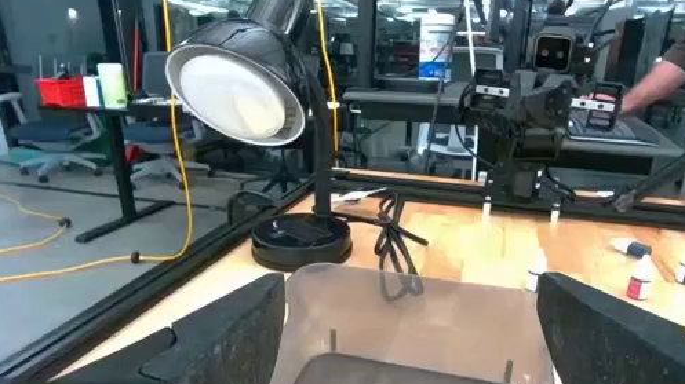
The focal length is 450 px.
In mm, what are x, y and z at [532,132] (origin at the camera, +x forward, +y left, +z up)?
(658, -288, 90)

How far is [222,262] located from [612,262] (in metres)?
0.49

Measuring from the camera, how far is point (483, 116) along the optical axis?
0.64 meters

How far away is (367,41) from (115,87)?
1644 mm

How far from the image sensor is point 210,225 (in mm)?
3033

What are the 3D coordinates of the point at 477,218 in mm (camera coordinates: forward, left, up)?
(686, -212, -41)

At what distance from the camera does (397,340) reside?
0.36 metres

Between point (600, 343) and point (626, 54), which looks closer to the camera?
point (600, 343)

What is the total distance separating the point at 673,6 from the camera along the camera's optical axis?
9.810ft

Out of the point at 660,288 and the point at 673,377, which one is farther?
the point at 660,288

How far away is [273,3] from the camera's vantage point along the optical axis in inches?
16.77

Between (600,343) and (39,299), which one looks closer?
(600,343)

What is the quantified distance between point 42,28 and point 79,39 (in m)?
0.38

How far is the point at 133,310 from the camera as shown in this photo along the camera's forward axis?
42.6cm

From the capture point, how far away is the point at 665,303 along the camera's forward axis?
1.466 ft

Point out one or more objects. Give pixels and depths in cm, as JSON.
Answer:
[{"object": "tray", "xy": [400, 375], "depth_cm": 34.9}]

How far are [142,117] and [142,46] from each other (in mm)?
1820

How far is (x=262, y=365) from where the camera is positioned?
0.290 feet
